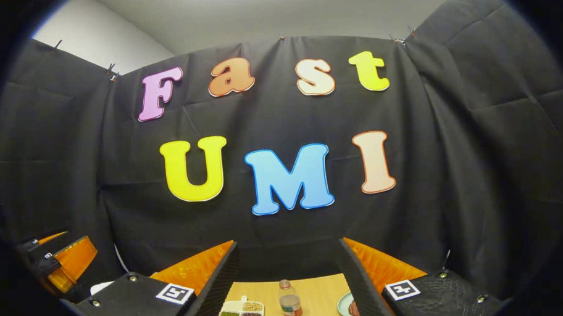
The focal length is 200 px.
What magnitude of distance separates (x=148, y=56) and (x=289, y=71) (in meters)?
2.024

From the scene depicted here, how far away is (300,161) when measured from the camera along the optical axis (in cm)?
81.7

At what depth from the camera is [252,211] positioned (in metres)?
0.790

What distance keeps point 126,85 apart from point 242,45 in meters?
0.724

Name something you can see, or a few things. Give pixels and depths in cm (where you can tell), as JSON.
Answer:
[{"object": "pale plate", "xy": [344, 308]}, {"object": "small bottle", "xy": [289, 303], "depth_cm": 40.5}]

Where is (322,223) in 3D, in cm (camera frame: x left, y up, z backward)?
(-17.2, -31.5, -78.0)

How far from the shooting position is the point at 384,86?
2.817 feet

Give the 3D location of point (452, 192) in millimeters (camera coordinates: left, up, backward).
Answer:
(-720, -164, -591)

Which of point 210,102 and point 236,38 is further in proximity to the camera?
point 236,38

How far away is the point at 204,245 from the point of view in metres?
0.767

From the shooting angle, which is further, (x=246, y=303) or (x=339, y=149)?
(x=339, y=149)

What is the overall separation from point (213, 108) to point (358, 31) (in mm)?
2174

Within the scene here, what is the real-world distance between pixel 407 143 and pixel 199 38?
100.88 inches

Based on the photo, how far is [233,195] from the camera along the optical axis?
31.37 inches

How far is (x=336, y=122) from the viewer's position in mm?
839

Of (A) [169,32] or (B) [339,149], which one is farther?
(A) [169,32]

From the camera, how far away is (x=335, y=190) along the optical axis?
797 millimetres

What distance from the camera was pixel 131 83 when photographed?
0.825 metres
